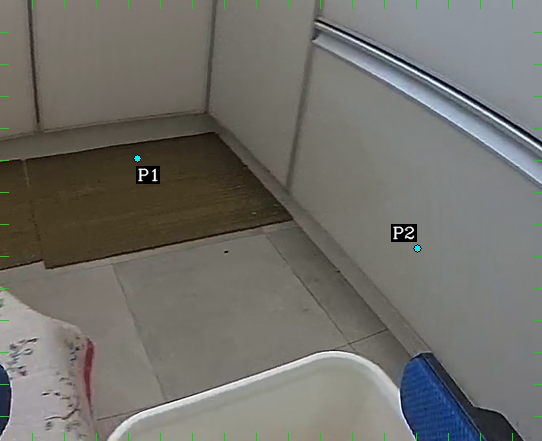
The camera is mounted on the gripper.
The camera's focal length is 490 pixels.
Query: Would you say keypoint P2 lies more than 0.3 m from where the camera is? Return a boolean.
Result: true
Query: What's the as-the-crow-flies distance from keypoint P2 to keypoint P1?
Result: 0.721 m
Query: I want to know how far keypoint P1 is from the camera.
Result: 1.110 m
